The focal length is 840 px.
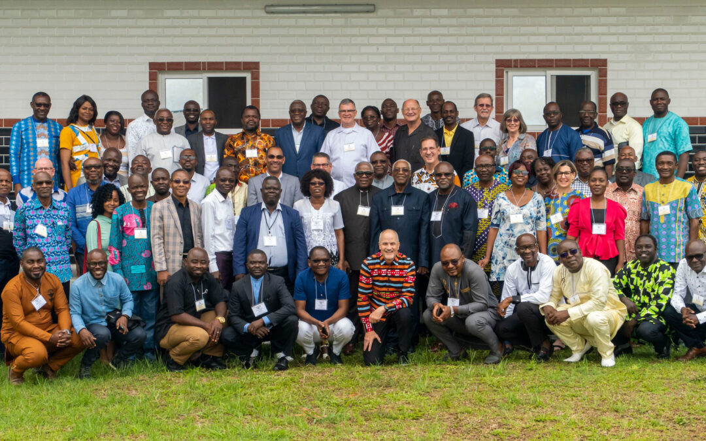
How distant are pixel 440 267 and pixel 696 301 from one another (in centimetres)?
239

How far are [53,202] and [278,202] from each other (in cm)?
222

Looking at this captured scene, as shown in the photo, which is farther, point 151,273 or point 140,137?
point 140,137

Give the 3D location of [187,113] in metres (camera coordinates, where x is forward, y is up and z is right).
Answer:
(10.20, 1.30, -2.01)

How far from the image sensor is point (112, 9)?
11625mm

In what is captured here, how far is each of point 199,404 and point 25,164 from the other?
4.53 m

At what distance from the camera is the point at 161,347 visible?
808cm

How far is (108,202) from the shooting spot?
830cm

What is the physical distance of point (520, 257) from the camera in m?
8.36

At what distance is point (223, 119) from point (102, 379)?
517 cm

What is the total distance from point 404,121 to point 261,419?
5954mm

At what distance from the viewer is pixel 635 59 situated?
11.5 metres

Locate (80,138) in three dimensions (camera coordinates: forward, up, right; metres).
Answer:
(9.63, 0.94, -3.11)

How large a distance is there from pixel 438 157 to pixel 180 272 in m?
3.23

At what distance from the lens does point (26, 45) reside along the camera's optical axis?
38.2 feet

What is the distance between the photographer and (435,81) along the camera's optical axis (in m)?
11.5

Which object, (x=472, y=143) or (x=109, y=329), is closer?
(x=109, y=329)

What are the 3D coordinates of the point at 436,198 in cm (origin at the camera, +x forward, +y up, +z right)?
(873, 23, 86)

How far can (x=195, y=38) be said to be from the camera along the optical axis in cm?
1162

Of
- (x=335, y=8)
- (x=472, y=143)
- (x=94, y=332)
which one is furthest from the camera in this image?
(x=335, y=8)

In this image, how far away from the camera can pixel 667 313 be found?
7.96 meters

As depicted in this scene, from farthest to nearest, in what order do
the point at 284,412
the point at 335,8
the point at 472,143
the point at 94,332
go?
the point at 335,8
the point at 472,143
the point at 94,332
the point at 284,412

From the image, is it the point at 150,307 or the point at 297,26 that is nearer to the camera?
the point at 150,307
